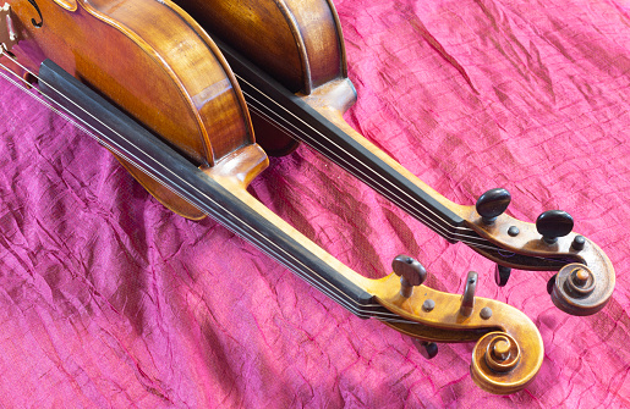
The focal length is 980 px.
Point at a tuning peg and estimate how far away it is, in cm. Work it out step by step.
Position in the image: (469, 294)
Opposite edges: (465, 315), (472, 271)
Apparent span = sqrt((472 - 465)^2 + (315 - 271)^2) = 45 px
Physical span ≈ 2.5 cm
Depth = focal length * physical span / apparent span = 980 * 2.5 / 45 = 54.4 cm
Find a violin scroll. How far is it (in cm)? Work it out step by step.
Position in the image: (467, 324)
Opposite edges: (372, 282), (540, 366)
Apparent span = sqrt((540 - 372)^2 + (366 - 282)^2) = 188 px
Physical span ≈ 10.5 cm
Depth = focal length * physical span / apparent span = 980 * 10.5 / 188 = 54.7 cm
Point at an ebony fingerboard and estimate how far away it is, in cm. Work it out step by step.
Position in the image: (198, 187)
Opposite edges: (39, 72), (384, 316)
Apparent span = sqrt((384 - 39)^2 + (316 - 72)^2) = 423 px
Physical span ≈ 26.4 cm
Depth = focal length * physical span / apparent span = 980 * 26.4 / 423 = 61.2 cm
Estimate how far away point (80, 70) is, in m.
0.645
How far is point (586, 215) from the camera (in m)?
0.697
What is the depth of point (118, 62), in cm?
61.3
